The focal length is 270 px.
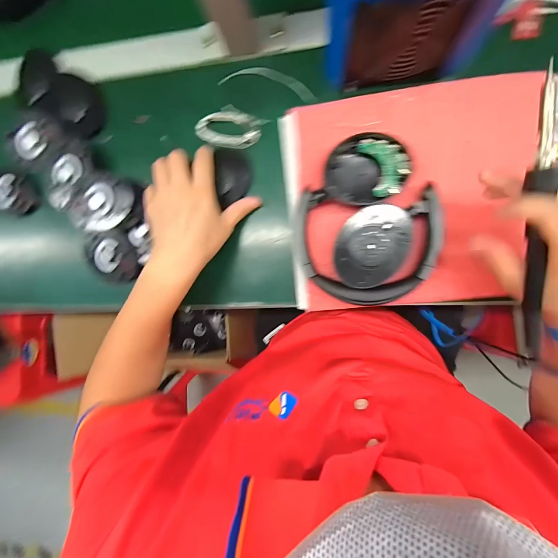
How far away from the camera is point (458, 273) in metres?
0.294

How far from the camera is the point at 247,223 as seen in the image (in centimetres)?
34.4

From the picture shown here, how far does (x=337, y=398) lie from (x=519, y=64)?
1.516ft

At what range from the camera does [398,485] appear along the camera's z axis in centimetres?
18.0

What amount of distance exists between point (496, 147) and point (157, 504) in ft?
1.432

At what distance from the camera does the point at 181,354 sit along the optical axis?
89.6cm

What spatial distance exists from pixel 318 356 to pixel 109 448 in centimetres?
22.7

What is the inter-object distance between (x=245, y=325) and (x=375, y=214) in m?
0.590

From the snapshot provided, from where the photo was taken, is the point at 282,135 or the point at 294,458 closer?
the point at 294,458

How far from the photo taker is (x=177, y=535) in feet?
0.583

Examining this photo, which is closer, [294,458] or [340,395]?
[294,458]

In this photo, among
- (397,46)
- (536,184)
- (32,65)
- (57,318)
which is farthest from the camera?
(57,318)

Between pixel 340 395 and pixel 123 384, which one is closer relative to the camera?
pixel 340 395

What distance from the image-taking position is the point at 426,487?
17.1cm

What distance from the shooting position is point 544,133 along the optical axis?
19.8 centimetres

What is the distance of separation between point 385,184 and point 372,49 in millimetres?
125

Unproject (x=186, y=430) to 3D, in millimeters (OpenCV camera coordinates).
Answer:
(-85, 139, 250)

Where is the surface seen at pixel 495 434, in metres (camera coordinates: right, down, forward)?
(0.188, 0.135, 0.236)

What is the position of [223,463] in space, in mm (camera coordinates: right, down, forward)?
(-45, 149, 219)

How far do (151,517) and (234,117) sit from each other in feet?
1.251

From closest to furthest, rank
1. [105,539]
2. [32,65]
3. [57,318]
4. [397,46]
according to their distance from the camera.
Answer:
[105,539], [397,46], [32,65], [57,318]

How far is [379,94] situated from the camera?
1.011 ft

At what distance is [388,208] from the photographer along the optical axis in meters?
0.274
